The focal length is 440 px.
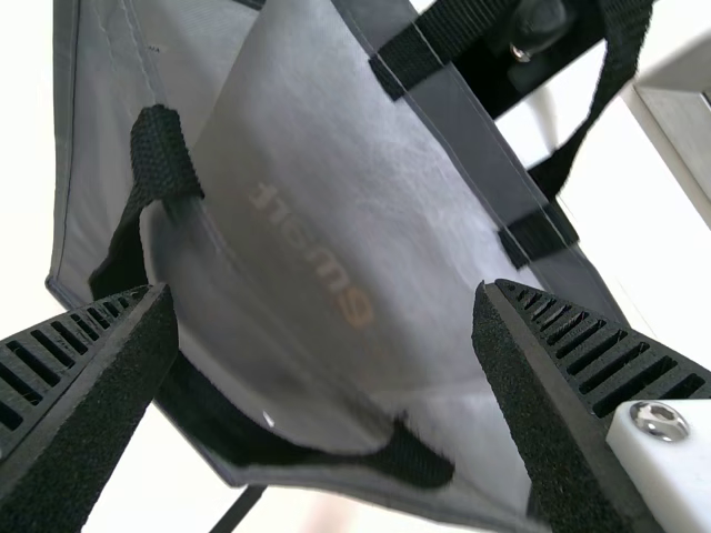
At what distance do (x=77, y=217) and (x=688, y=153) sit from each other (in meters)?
0.449

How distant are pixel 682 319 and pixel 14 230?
2.123 feet

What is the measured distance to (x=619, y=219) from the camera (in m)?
0.380

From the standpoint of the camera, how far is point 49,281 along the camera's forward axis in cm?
42.6

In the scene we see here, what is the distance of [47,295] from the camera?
429 millimetres

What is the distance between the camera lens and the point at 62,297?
1.413ft

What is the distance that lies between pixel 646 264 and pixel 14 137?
64.3 centimetres

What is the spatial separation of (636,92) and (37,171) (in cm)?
56.9

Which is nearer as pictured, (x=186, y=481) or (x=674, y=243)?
(x=674, y=243)

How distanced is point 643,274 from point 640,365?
1.252ft

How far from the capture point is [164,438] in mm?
444

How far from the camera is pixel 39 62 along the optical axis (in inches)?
19.01

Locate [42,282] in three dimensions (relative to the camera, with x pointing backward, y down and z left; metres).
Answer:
(-0.430, 0.017, 0.312)

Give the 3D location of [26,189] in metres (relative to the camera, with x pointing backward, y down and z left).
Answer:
(-0.450, -0.080, 0.344)

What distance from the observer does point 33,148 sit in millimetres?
467

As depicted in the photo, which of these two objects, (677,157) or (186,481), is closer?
(677,157)

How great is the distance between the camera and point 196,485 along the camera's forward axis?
0.446m

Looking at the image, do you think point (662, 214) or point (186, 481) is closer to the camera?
point (662, 214)

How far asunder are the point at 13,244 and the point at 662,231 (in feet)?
1.978

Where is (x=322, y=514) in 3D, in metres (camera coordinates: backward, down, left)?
(-0.508, 0.292, 0.039)

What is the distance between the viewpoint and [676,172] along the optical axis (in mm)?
340
